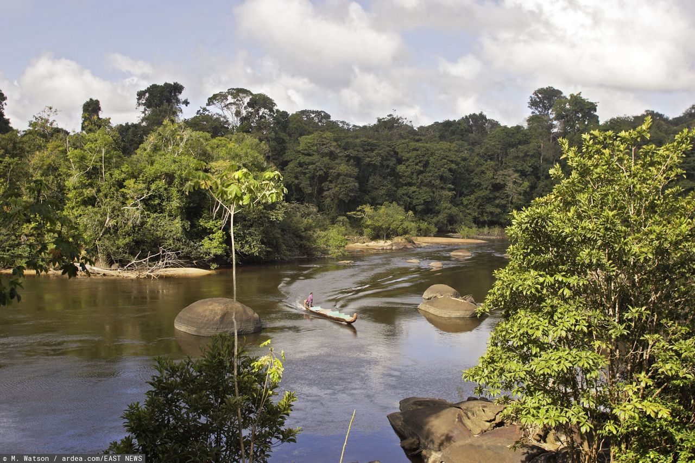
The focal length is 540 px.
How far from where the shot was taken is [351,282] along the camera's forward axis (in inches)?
1323

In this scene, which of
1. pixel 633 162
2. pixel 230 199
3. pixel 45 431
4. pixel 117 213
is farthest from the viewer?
pixel 117 213

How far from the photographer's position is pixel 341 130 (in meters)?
74.7

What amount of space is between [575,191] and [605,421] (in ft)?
12.6

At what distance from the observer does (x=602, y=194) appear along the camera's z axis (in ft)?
29.5

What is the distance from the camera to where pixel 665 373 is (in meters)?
7.93

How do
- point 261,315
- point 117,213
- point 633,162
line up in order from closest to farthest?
point 633,162 < point 261,315 < point 117,213

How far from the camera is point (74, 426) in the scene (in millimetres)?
12547

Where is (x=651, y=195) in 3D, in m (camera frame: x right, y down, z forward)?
(4.96, -0.59, 8.84)

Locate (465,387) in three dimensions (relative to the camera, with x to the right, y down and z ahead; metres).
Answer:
(3.44, 4.58, 15.88)

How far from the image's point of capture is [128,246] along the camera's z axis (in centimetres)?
3416

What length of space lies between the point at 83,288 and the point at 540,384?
27.2 metres

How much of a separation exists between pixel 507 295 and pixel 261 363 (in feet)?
13.1

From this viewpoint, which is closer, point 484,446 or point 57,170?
point 484,446

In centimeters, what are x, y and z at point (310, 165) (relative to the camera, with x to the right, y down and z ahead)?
(-419, -757, 6197)

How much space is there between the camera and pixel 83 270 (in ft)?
22.8

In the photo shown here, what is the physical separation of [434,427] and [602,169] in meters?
6.60

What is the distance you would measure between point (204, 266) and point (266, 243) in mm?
5562

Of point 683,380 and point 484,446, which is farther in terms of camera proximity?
point 484,446

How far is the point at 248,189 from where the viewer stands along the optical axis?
7.40 metres

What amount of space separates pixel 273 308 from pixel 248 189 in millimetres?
19180

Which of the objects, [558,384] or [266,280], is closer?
[558,384]

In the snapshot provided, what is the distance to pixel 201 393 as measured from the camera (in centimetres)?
745
